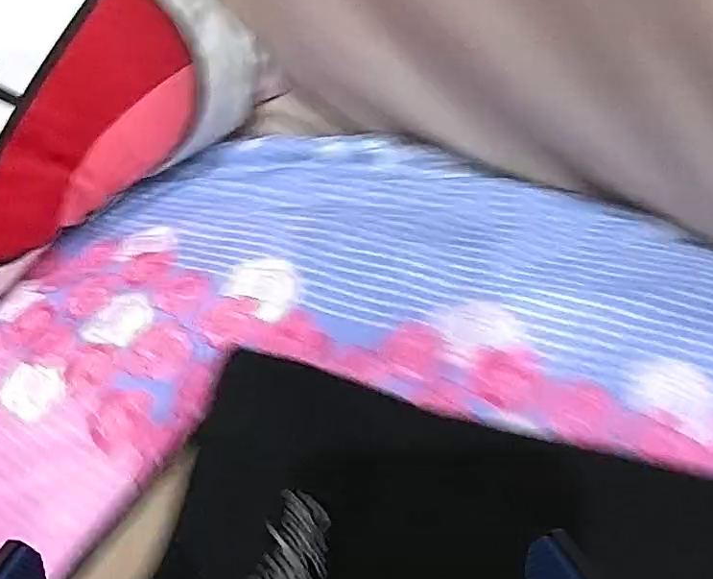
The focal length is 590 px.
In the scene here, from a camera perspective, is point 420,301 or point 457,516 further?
point 420,301

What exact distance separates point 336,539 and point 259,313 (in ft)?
0.409

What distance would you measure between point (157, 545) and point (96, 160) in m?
0.210

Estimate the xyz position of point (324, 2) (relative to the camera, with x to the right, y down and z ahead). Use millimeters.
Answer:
(-12, -142, 267)

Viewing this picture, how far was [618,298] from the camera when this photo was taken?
0.249 metres

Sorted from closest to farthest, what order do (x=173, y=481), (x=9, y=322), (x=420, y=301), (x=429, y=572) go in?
(x=429, y=572), (x=173, y=481), (x=420, y=301), (x=9, y=322)

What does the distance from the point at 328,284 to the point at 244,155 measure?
0.138 m

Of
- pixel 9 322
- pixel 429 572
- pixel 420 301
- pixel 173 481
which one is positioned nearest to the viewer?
pixel 429 572

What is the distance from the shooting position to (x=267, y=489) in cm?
18.0

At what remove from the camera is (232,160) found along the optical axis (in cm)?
36.8

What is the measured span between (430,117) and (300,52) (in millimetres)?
80

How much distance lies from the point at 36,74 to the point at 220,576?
0.796 feet

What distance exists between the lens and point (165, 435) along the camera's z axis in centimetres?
22.0

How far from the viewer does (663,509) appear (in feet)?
0.529

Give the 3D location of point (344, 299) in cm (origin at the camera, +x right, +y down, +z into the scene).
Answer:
(-0.5, 0.4, 26.7)

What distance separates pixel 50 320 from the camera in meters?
0.282

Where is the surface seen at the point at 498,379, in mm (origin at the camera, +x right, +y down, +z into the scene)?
(56, 34, 225)

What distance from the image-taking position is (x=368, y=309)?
26.0 centimetres

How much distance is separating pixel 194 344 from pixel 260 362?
0.172 ft

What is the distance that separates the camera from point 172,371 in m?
0.246

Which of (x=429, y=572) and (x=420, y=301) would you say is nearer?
(x=429, y=572)

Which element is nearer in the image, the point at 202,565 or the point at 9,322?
the point at 202,565

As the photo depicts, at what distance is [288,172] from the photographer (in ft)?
1.148
